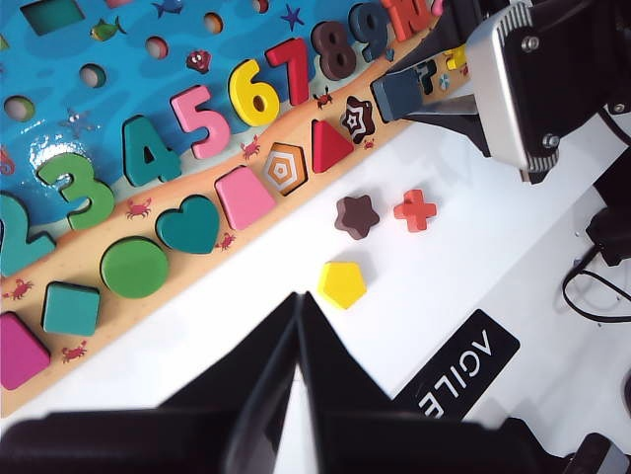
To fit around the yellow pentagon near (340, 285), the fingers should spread 3.5 cm.
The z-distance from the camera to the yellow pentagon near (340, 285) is 31.7 cm.
